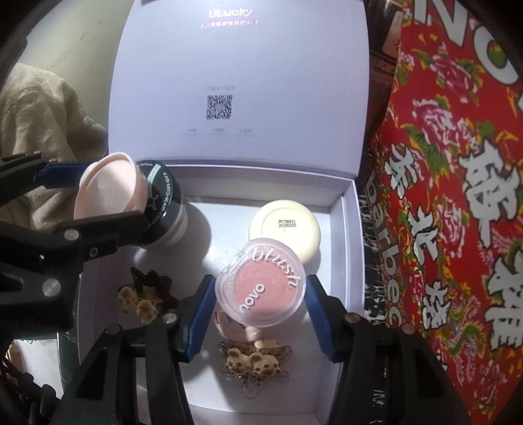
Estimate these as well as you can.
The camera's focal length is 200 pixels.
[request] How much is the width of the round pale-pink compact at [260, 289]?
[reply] 48 millimeters.
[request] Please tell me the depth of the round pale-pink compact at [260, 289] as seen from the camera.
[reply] 114 millimeters.
